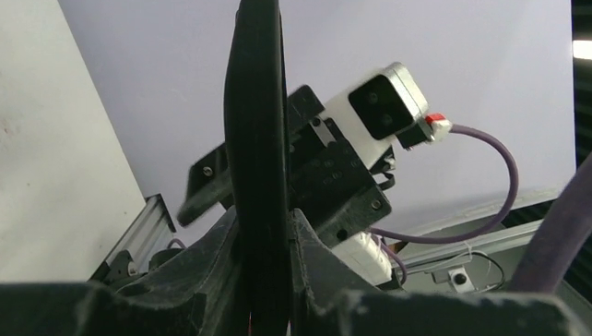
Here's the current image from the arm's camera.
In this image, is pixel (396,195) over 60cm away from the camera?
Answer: yes
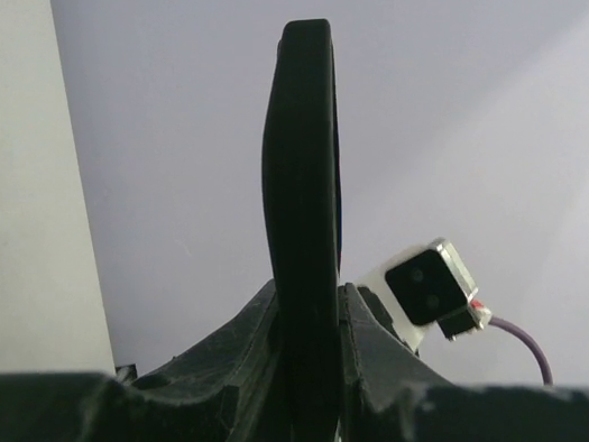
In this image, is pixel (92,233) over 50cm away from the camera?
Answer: yes
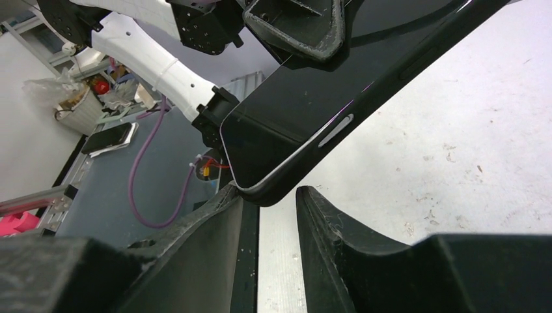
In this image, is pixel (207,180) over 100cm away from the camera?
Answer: no
